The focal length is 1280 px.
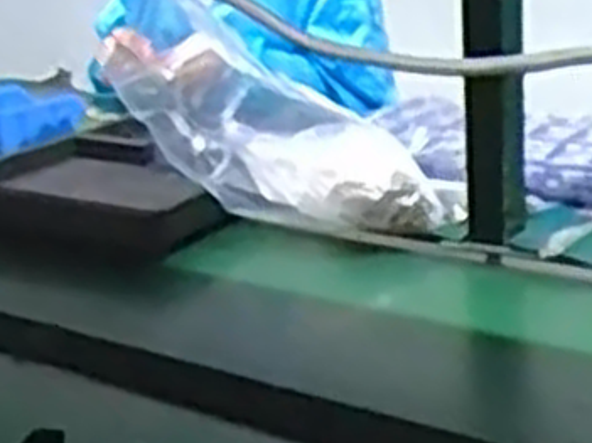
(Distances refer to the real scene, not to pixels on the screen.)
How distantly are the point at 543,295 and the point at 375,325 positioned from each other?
0.155 metres

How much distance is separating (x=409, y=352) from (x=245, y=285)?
20.4 centimetres

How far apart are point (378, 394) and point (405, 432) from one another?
23.4 cm

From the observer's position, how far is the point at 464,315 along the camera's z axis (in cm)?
117.1

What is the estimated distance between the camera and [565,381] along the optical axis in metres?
1.026

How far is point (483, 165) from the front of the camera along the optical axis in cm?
111.2

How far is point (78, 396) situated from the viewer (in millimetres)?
946

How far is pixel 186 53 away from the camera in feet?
4.245

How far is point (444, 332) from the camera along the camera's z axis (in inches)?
43.34

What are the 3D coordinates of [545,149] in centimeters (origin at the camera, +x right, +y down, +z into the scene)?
(25.9, -7.5, 131.3)

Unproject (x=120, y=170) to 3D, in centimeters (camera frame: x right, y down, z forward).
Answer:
(-19.8, -5.7, 146.2)

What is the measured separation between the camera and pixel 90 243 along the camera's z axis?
1.295 meters

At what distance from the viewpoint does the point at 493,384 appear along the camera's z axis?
1.063 m

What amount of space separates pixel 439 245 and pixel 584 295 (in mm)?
146

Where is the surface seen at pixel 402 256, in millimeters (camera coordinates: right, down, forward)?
(101, 33, 1197)

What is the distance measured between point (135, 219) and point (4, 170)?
0.256 m

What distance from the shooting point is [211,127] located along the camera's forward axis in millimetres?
1244

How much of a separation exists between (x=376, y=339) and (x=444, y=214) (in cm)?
15.5
